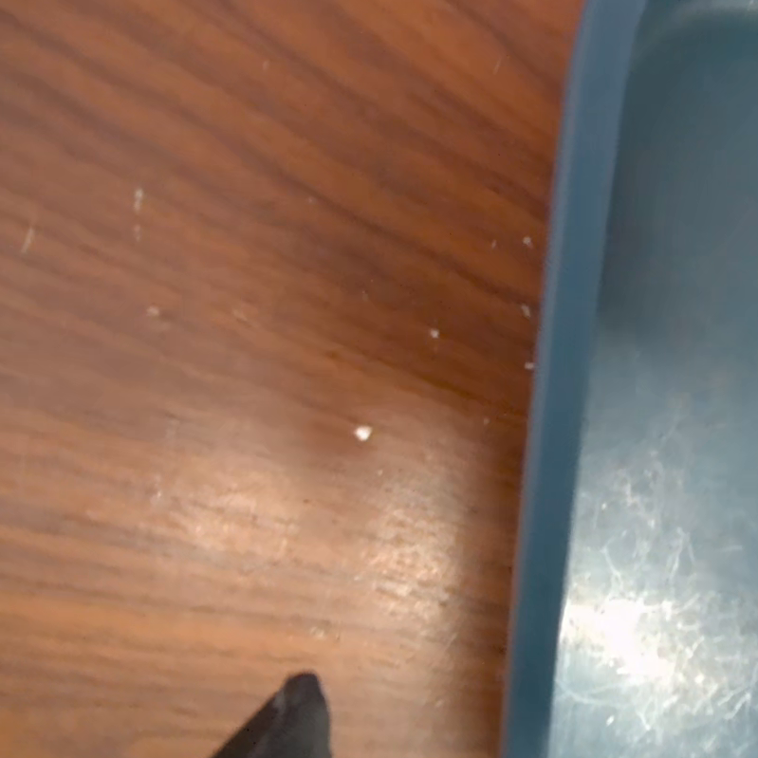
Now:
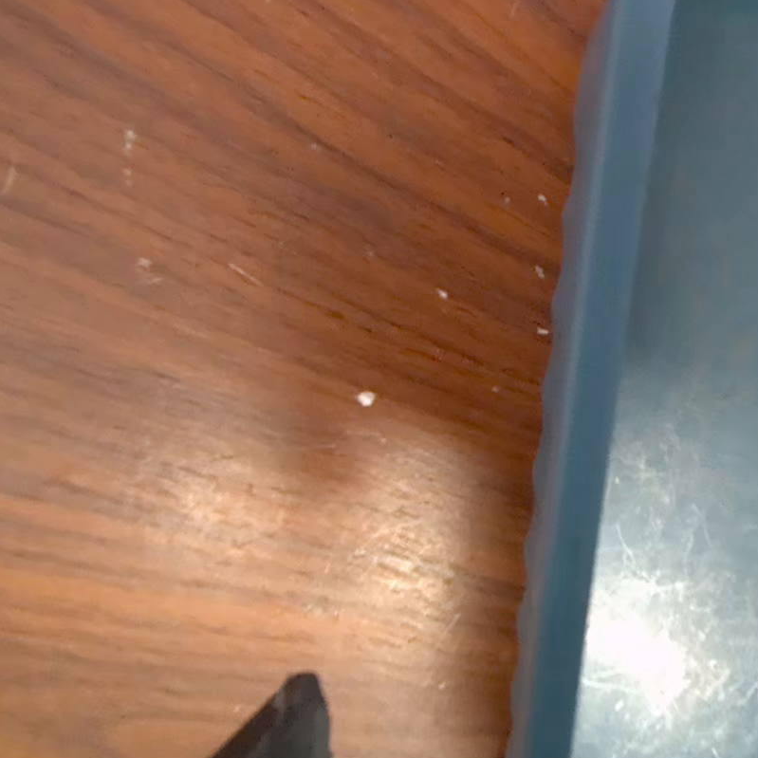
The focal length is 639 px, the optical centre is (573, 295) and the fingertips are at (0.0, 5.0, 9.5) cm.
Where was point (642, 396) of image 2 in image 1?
[626, 424]
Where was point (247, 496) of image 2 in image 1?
[251, 527]
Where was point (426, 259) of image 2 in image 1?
[417, 301]
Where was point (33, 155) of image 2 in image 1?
[49, 215]
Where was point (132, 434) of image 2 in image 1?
[144, 471]
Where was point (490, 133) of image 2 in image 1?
[476, 181]
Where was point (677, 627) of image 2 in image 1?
[665, 645]
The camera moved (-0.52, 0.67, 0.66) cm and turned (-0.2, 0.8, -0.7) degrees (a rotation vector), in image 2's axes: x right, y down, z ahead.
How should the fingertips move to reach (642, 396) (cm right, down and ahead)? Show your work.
Same point in image 1: (626, 424)
Lens distortion: small
Corrected for the turn = (626, 424) rotated by (0.2, -0.8, 0.7) degrees = (615, 422)
Shift in x = 615 - 642 = -27 px
Pixels from centre = 615 - 573 = 42 px
Depth = (focal length · move right - pixels from centre · move ahead) / shift = (639 · (-0.52) - 42 · 0.66) / (-27) = (-332.28 - 27.72) / (-27) = -360 / (-27) = 13.3 cm
Right of the camera = (x - centre x) · depth / focal length = (642 - 573) · 13.3 / 639 = 1.4 cm
Down from the camera = (y - centre y) · depth / focal length = (396 - 295) · 13.3 / 639 = 2.1 cm
Offset = (right, down, depth) - fingertips = (1.4, 2.1, 13.3) - (0.0, 5.0, 9.5) = (1.4, -2.9, 3.8) cm
Would the fingertips close on that exact spot? no
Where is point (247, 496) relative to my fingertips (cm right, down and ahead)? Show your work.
Same point in image 1: (251, 527)
Lens distortion: small, but non-square pixels can throw off triangulation
Depth by eye ≈ 12.2 cm
Right of the camera ≈ -6.2 cm
Down from the camera ≈ 3.6 cm
Offset = (right, down, depth) - fingertips = (-6.2, 3.6, 12.2) - (0.0, 5.0, 9.5) = (-6.2, -1.4, 2.7) cm
Would the fingertips close on that exact spot? no
